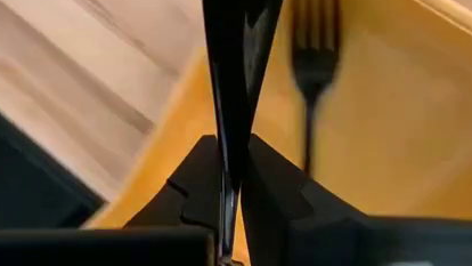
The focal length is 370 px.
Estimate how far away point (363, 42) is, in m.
0.168
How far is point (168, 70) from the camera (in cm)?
21.9
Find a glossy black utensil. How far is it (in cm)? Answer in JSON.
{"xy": [246, 9], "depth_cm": 7.0}
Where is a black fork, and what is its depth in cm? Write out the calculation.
Position in the image: (314, 31)
Opposite edges: (293, 73), (335, 73)
Size in pixels = 335 - 293 = 42 px
Actual size ≈ 1.9 cm
Distance from the camera = focal length × actual size / size in pixels = 370 × 1.9 / 42 = 16.7 cm
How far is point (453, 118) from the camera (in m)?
0.165
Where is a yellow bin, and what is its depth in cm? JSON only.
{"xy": [415, 88], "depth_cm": 16.7}
